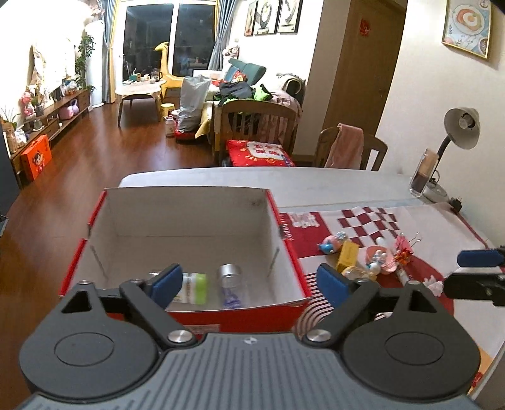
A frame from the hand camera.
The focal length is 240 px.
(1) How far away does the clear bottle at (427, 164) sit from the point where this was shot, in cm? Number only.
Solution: 64.3
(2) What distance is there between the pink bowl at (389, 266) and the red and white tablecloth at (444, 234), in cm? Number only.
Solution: 35.3
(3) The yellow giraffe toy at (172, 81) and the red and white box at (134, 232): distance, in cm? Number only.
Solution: 414.0
